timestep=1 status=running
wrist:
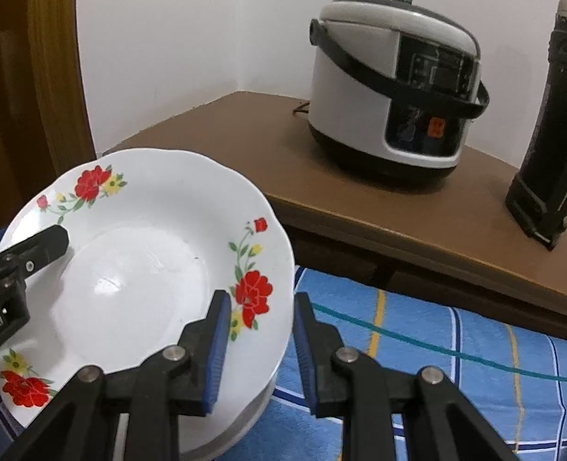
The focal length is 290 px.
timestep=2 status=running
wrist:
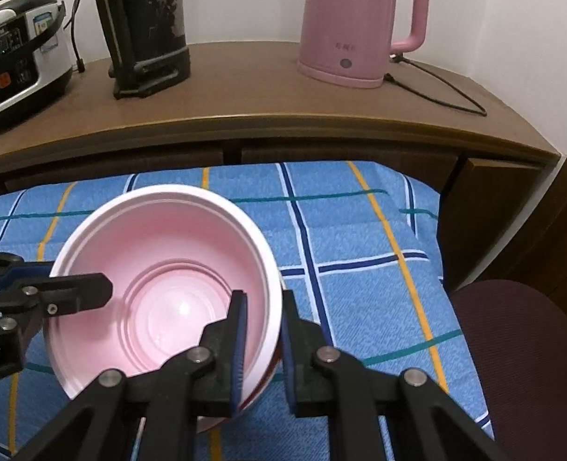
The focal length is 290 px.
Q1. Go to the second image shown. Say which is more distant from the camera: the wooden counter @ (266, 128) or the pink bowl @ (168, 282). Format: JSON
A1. {"answer": "wooden counter"}

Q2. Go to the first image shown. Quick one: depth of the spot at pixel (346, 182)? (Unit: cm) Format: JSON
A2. {"answer_cm": 30.7}

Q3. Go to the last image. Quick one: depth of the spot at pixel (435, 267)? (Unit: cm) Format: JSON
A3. {"answer_cm": 29.0}

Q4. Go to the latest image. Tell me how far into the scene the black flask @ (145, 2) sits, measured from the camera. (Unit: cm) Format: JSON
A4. {"answer_cm": 22.7}

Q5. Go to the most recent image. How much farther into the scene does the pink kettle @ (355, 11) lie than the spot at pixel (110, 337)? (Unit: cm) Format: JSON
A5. {"answer_cm": 16.1}

